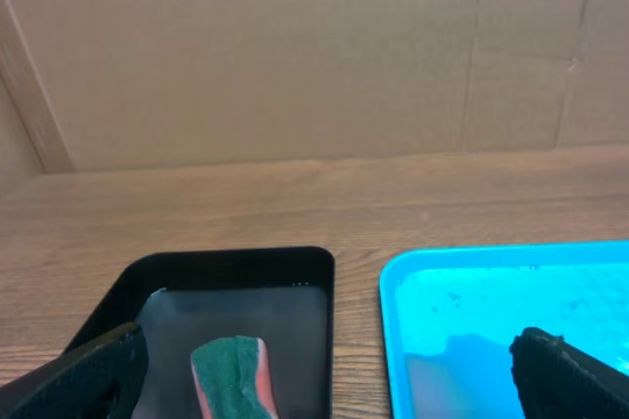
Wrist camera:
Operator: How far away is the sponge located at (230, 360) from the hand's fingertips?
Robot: 18.7 cm
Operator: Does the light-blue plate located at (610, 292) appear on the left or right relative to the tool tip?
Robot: Right
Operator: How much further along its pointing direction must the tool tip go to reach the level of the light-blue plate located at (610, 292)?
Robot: 18.5 cm
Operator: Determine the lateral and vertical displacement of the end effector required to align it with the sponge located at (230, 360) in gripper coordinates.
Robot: Left by 6.8 cm, down by 13.1 cm
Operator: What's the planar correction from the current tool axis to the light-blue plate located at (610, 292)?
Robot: Right by 23.8 cm, down by 13.1 cm
